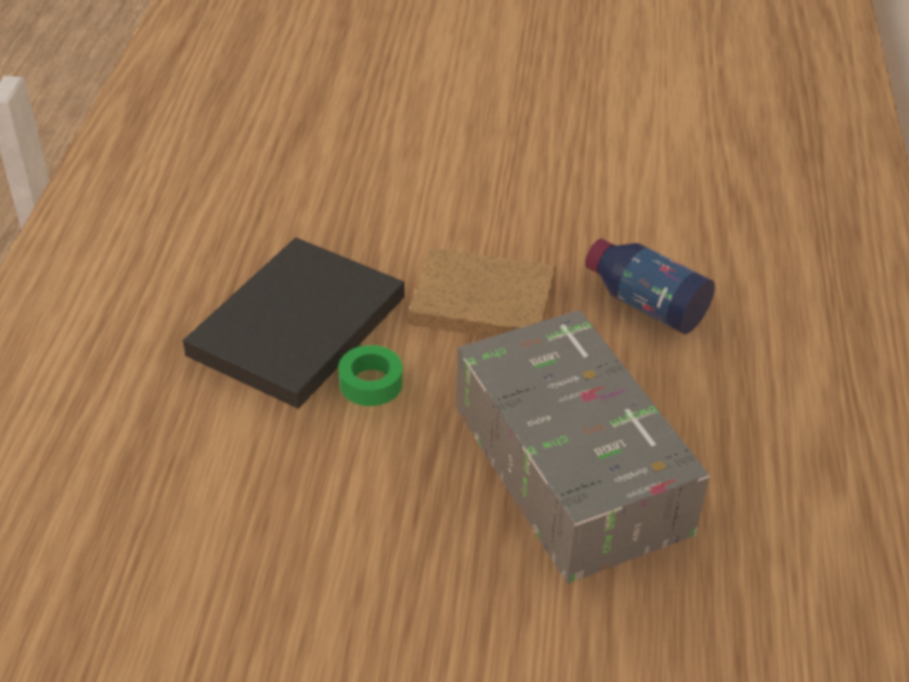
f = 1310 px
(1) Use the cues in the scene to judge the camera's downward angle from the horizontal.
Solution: 43°.
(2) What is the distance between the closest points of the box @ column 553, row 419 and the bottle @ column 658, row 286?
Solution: 0.084 metres.
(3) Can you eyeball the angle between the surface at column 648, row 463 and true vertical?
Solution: 90°.
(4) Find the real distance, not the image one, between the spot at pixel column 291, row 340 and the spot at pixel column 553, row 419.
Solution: 0.253 metres.
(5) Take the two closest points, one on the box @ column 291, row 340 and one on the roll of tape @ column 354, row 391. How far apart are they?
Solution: 0.007 metres.
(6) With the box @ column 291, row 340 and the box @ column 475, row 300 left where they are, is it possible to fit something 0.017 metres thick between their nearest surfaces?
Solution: No.
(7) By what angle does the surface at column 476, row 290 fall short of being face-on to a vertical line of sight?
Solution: 0°.
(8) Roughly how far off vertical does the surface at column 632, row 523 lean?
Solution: 0°.
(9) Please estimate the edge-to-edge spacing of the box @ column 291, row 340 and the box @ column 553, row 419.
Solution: 0.108 metres.
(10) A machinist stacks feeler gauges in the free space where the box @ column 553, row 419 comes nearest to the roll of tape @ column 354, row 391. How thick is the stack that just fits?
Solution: 0.050 metres.
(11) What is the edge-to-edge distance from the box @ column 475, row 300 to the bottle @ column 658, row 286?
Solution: 0.026 metres.
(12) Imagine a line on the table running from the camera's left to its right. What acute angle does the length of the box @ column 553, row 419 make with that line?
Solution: 65°.
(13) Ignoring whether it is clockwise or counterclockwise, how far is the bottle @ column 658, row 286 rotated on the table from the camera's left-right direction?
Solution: 40°.
